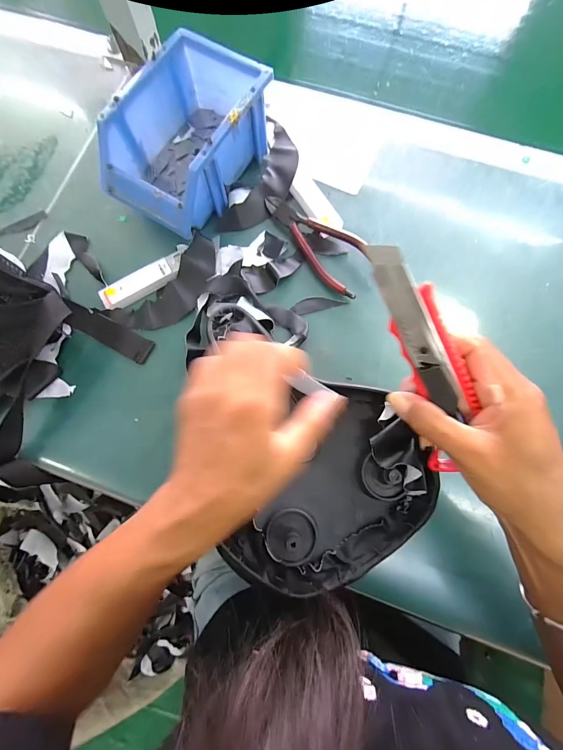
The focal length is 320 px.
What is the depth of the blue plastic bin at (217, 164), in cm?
34.6
